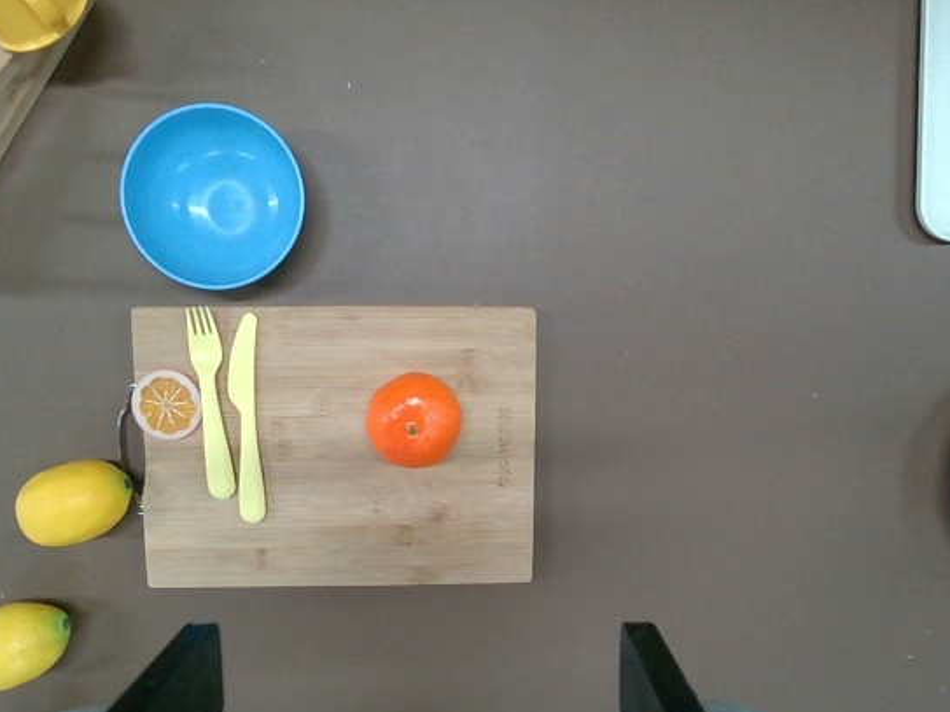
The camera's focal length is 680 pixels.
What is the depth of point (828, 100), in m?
0.569
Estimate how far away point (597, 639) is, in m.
0.615
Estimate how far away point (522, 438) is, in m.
0.575
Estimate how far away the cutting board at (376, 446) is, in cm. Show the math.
True span ≈ 32.2 cm
Edge pixels: (146, 446), (532, 446)
Span in pixels = 532 - 146 = 386 px
Distance from the camera = focal length * true span / span in pixels = 680 * 32.2 / 386 = 56.7 cm
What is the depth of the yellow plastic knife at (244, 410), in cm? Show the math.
True span ≈ 16.8 cm
Edge pixels: (240, 321), (250, 522)
Span in pixels = sqrt((250 - 240)^2 + (522 - 321)^2) = 201 px
Distance from the camera = focal length * true span / span in pixels = 680 * 16.8 / 201 = 56.8 cm
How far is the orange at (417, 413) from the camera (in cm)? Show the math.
True span ≈ 7.3 cm
Edge pixels: (392, 462), (435, 378)
Span in pixels = sqrt((435 - 392)^2 + (462 - 378)^2) = 94 px
Distance from the camera = focal length * true span / span in pixels = 680 * 7.3 / 94 = 52.8 cm
